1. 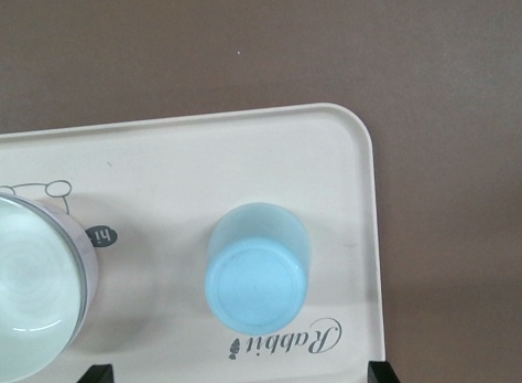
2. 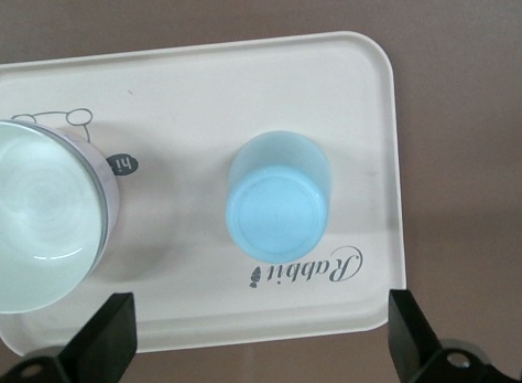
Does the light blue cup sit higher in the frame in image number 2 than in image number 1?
Yes.
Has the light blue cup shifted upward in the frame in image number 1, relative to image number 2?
No.
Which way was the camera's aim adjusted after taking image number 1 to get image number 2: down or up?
Down.
